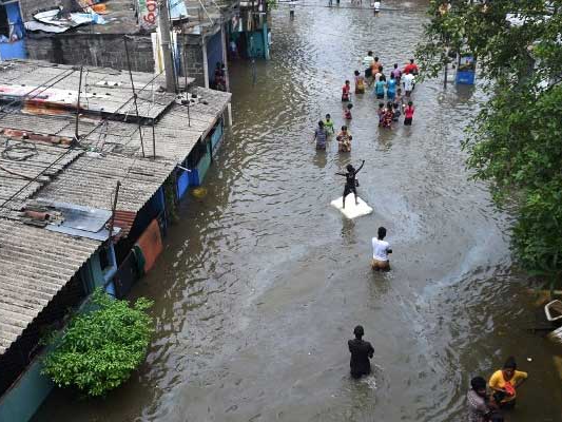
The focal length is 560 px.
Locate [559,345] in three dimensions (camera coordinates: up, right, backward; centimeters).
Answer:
(-275, 570, -1144)

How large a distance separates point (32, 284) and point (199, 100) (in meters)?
11.0

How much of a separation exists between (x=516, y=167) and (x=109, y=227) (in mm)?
7935

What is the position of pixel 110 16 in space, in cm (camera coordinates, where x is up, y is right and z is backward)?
(922, -810, -2640)

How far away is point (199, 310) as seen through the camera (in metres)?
13.0

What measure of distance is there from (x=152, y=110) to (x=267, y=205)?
4623 mm

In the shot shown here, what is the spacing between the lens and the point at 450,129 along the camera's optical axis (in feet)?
75.8

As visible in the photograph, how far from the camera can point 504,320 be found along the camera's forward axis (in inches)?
488

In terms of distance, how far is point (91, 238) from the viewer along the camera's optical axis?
1104 centimetres

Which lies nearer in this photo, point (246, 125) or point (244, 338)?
point (244, 338)

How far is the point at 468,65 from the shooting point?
43.2 ft

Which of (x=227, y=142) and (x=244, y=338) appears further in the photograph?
(x=227, y=142)

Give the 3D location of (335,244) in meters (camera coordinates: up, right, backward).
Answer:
(-0.92, 1.52, -15.47)

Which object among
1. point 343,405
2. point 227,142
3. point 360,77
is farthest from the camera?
point 360,77

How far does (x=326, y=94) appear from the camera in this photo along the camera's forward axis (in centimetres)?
2766

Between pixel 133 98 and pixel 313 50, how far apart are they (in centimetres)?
2028

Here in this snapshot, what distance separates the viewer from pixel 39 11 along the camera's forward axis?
26.4 m

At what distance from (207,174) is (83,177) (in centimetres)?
663

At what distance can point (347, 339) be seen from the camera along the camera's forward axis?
12.0m

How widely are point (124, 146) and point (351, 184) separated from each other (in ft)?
21.7

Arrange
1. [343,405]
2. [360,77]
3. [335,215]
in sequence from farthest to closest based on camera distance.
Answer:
[360,77] > [335,215] > [343,405]

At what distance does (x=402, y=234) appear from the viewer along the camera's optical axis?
1581 cm

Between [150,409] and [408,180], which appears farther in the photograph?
[408,180]
